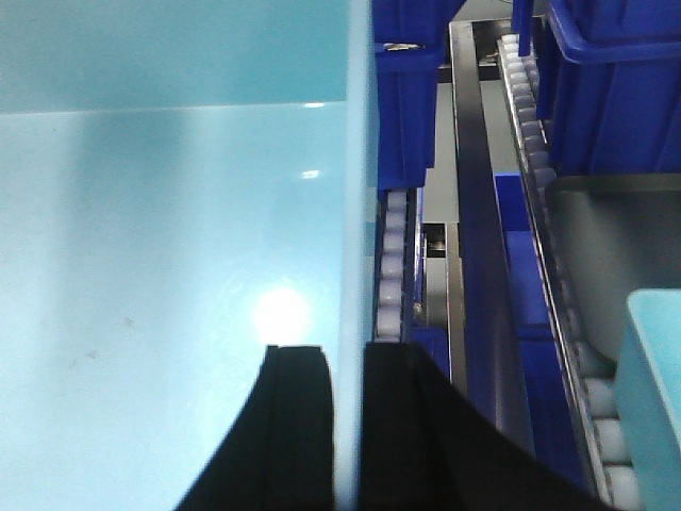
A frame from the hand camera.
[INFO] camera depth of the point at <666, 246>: 50.1 cm
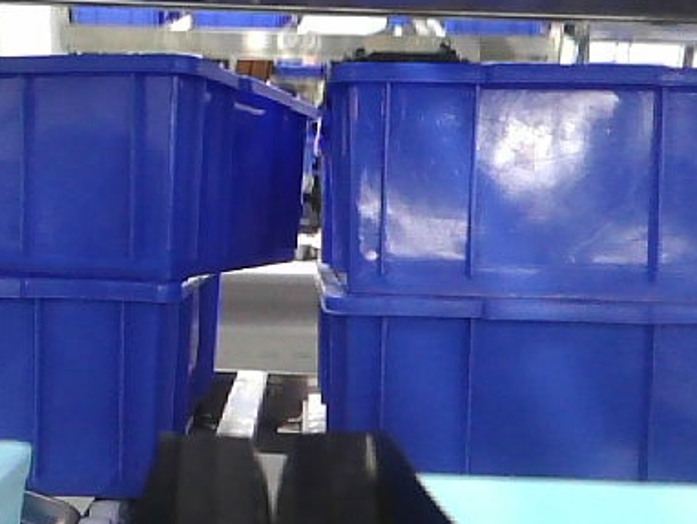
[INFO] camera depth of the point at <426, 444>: 70.9 cm
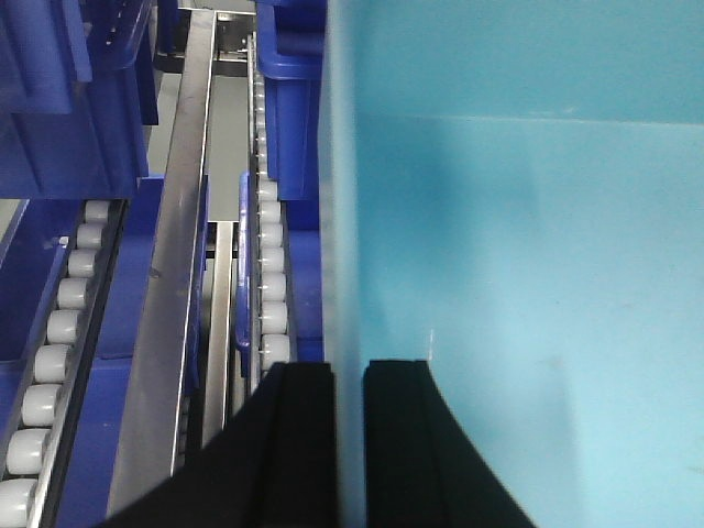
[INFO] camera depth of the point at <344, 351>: 10.8 cm
